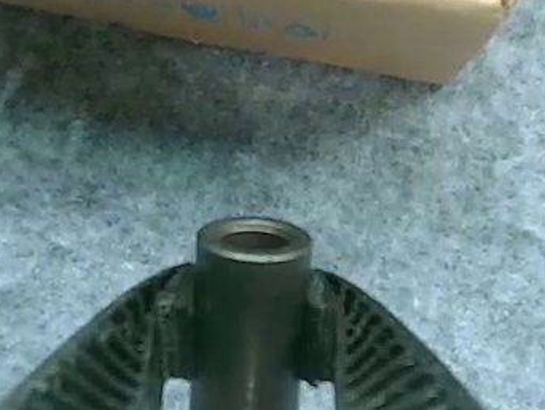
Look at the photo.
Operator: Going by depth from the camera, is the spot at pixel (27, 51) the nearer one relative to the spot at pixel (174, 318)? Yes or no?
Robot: no
